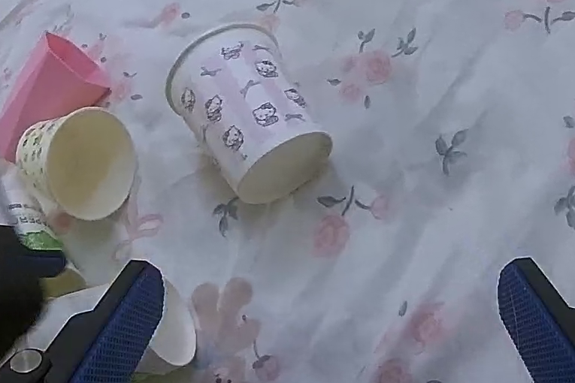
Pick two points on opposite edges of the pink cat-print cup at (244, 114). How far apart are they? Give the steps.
Actual size ≈ 5.2 cm
Opposite edges: (202, 143), (292, 83)
Apparent size = sqrt((292 - 202)^2 + (143 - 83)^2) = 108 px
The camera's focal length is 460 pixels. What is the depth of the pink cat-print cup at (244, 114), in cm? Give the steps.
Depth = focal length * actual size / apparent size = 460 * 5.2 / 108 = 22.1 cm
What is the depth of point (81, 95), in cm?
30.3
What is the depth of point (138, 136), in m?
0.300
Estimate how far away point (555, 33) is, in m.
0.208
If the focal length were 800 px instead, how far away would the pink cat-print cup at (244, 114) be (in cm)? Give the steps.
Depth = focal length * actual size / apparent size = 800 * 5.2 / 108 = 38.5 cm
